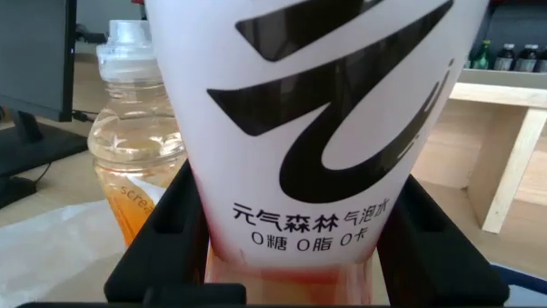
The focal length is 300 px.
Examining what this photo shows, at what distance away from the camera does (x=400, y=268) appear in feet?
0.275

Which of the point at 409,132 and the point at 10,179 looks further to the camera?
the point at 10,179

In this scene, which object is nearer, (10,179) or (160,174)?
(160,174)

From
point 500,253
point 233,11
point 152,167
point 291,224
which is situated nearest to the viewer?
point 233,11

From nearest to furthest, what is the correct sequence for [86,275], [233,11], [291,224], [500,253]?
[233,11] → [291,224] → [86,275] → [500,253]

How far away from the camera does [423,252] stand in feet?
0.246

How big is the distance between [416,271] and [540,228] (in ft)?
1.474

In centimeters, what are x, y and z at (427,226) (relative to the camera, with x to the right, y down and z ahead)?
(4.4, 2.1, 8.6)

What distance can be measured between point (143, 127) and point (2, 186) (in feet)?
1.263

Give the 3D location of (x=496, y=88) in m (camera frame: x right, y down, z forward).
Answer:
(0.241, -0.071, 0.326)

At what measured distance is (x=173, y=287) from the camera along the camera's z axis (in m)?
0.064

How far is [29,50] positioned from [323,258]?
52.8cm

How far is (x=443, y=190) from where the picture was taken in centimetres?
45.7

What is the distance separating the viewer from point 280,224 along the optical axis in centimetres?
7.2

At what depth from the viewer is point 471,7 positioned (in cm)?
5.0

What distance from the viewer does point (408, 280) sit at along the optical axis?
0.079 m

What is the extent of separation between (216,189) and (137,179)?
0.380ft

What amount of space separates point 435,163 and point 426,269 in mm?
442

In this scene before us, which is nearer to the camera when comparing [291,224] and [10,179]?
[291,224]

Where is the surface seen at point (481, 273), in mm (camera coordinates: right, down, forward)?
(48, 28, 70)

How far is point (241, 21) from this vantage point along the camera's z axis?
0.046 metres

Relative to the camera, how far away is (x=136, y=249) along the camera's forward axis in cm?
7.5

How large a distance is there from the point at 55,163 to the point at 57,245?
347 millimetres
